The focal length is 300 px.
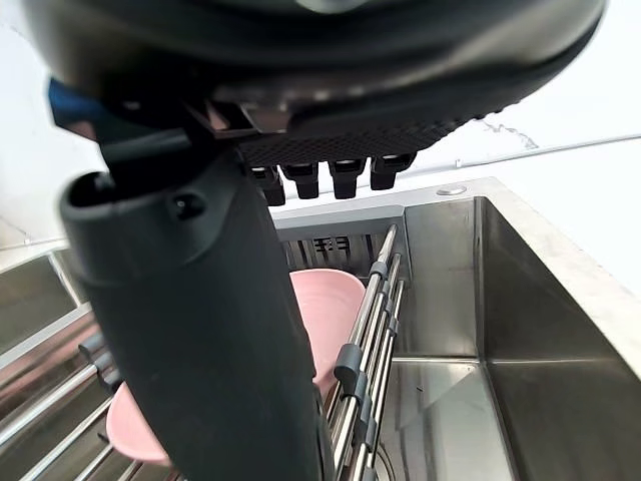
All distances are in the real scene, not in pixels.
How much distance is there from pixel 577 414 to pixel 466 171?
0.324 m

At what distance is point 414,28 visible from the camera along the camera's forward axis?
4.2 cm

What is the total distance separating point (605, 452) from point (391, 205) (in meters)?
0.240

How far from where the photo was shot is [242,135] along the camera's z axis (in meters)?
0.062

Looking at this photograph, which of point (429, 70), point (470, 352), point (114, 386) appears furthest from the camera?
point (470, 352)

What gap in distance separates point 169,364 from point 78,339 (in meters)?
0.263

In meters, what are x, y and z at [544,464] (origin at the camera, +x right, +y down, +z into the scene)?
(0.134, 0.135, 0.182)

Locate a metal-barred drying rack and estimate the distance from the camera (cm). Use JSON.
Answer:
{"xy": [372, 301], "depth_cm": 20.6}

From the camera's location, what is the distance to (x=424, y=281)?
1.036 feet

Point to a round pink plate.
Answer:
[336,311]

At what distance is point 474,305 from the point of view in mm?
308

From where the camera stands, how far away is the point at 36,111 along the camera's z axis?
563mm

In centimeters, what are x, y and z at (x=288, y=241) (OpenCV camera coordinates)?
(-4.3, -0.4, 34.6)

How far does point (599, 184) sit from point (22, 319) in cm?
84.7

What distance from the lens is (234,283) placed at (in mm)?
54

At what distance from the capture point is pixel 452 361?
34.7cm

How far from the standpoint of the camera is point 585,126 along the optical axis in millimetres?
353

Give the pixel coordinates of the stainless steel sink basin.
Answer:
(522, 301)

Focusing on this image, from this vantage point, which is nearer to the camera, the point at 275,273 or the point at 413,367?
the point at 275,273

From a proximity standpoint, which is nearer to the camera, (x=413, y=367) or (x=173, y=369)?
(x=173, y=369)

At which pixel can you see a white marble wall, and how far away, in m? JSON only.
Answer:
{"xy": [562, 99], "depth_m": 0.349}
